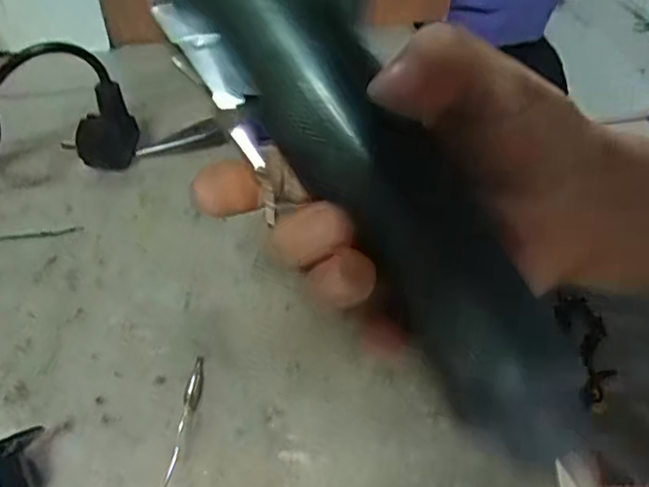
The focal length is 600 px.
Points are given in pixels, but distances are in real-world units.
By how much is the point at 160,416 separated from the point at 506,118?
19.3cm

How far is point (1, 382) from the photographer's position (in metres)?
0.28

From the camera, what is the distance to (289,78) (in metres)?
0.17

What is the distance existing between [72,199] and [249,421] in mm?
193

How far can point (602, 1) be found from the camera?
2095mm

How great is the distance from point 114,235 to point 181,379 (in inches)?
4.33

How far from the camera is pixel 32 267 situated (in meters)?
0.33

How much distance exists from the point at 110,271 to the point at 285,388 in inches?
4.93

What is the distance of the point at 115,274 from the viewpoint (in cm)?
32.8

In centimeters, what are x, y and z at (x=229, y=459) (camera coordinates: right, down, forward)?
(-4.0, 9.2, 25.6)

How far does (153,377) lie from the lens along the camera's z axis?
0.28m

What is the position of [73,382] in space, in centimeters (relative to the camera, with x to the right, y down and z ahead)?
(-11.8, 6.5, 28.3)

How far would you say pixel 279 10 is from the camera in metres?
0.17

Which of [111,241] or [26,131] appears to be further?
[26,131]

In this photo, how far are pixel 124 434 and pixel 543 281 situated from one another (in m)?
0.19

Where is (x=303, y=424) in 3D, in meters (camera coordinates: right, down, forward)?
(-0.009, 0.079, 0.262)

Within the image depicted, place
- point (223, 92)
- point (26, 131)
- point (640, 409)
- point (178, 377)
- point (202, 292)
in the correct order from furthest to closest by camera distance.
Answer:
point (640, 409), point (26, 131), point (202, 292), point (178, 377), point (223, 92)

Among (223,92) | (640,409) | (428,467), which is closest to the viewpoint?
(223,92)

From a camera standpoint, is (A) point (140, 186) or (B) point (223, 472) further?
(A) point (140, 186)

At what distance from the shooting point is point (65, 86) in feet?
1.46

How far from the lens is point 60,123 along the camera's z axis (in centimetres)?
42.3

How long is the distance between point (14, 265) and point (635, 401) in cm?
110.9

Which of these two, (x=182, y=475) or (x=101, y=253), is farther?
(x=101, y=253)
